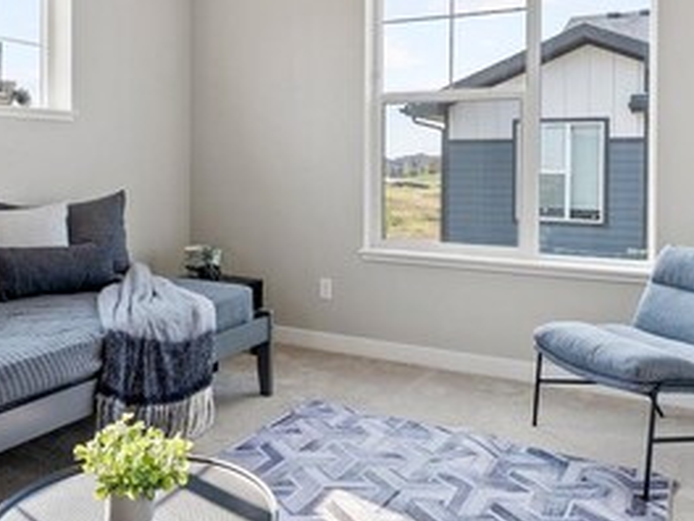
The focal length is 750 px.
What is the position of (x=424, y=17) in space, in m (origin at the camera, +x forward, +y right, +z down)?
(4.20, 0.42, -1.37)

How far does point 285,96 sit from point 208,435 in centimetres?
226

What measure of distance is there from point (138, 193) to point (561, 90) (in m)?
2.44

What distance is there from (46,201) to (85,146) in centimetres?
42

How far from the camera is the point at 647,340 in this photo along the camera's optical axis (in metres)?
2.96

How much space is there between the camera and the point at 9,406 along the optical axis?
225 cm

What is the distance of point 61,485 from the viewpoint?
1.74m

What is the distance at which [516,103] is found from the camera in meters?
3.97

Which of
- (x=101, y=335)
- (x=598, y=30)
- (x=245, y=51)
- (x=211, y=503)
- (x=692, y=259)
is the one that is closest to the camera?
(x=211, y=503)

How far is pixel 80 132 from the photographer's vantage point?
3937 millimetres

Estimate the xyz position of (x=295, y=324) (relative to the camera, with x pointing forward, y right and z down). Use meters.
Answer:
(4.58, -0.33, 0.39)

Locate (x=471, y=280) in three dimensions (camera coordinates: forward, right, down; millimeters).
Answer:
(4071, 659, 103)

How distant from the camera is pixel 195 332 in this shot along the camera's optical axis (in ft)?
9.48

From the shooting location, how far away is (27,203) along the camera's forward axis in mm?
3640

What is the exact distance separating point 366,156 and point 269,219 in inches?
29.8

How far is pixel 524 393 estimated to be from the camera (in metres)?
3.72

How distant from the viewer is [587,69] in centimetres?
383

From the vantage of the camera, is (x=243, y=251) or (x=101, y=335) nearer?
(x=101, y=335)

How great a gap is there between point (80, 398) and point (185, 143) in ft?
8.32

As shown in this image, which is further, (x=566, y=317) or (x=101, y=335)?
(x=566, y=317)

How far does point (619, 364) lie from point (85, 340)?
6.15 ft

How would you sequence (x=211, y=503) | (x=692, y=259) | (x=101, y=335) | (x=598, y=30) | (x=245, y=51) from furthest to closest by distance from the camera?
1. (x=245, y=51)
2. (x=598, y=30)
3. (x=692, y=259)
4. (x=101, y=335)
5. (x=211, y=503)
